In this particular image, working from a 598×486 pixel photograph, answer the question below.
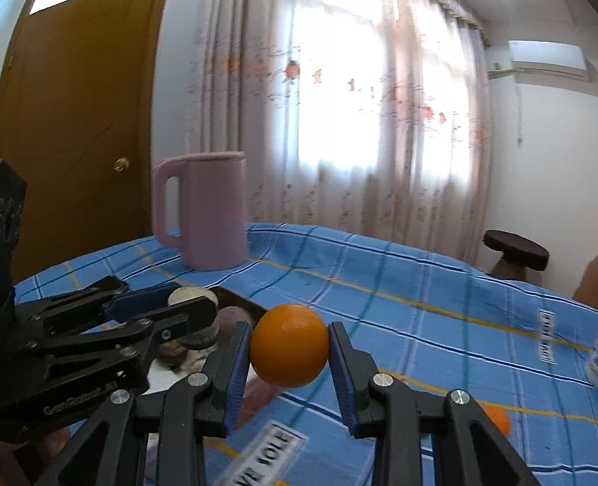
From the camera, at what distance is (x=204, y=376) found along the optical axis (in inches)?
2.96

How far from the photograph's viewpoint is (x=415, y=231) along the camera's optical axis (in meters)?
1.646

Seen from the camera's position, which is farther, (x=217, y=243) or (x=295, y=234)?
(x=295, y=234)

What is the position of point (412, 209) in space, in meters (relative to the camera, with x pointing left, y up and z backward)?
(-0.726, 0.219, -1.577)

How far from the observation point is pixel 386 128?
4.242 feet

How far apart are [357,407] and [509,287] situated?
16.02 inches

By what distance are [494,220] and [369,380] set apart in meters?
2.629

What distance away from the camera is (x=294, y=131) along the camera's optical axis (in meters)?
1.089

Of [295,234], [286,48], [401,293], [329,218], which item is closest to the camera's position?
[401,293]

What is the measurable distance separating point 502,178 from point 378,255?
7.580 feet

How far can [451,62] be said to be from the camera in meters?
1.423

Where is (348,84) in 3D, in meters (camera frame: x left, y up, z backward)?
(-0.255, 0.804, -1.150)

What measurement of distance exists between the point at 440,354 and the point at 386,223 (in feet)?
4.051

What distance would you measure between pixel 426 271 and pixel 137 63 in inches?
49.99

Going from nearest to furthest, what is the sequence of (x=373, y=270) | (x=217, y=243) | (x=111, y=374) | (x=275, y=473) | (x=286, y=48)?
1. (x=111, y=374)
2. (x=275, y=473)
3. (x=373, y=270)
4. (x=217, y=243)
5. (x=286, y=48)

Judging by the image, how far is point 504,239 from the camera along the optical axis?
61.45 inches

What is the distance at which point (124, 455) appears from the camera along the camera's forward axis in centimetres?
3.9

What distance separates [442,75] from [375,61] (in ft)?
2.252

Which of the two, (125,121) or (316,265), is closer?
(316,265)

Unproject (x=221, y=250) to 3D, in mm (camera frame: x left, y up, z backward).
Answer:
(141, -13, -471)

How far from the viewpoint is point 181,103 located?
85.5 centimetres

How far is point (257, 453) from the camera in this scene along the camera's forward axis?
0.504ft

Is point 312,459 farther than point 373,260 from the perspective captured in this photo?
No
